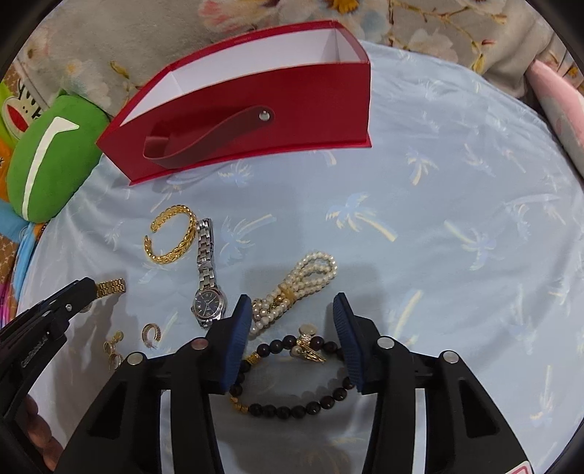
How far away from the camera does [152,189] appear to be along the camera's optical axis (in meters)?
0.236

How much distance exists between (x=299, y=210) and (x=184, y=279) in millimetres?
105

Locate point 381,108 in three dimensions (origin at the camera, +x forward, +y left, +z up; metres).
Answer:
(0.244, -0.118, 0.182)

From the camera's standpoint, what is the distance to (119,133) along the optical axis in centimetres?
17.9

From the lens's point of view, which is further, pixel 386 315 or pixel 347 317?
pixel 386 315

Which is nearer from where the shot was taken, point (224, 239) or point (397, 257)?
point (397, 257)

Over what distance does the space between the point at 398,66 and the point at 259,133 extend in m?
0.295

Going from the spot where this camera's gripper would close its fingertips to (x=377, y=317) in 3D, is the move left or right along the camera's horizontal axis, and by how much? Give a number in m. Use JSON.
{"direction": "right", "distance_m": 0.049}

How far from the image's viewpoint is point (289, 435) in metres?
0.093

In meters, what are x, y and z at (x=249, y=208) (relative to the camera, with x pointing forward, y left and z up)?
(0.186, 0.037, 0.031)

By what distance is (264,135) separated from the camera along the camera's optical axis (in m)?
0.203

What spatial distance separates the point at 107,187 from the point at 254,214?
12.14 inches

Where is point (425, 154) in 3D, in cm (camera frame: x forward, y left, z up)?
(19.2, -13.7, 9.4)

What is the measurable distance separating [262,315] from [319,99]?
175mm

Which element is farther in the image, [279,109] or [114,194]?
[114,194]

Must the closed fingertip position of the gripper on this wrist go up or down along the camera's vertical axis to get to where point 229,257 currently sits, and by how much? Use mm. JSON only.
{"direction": "up", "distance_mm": 27}

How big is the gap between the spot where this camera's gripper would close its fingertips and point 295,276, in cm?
2.0

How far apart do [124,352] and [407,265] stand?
22.6 centimetres

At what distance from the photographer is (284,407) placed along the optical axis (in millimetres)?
100

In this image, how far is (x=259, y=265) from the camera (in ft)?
0.510

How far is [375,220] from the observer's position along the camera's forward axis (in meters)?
0.160

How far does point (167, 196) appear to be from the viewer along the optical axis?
0.721 feet

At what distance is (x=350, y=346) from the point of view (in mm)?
84

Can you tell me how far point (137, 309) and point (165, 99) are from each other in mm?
375

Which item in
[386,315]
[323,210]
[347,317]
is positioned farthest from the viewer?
[323,210]

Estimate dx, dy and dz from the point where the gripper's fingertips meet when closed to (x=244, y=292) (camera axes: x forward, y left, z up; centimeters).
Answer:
(1.7, 3.4, 0.5)

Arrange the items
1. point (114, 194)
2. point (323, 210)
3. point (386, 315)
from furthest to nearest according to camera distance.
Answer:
point (114, 194) → point (323, 210) → point (386, 315)
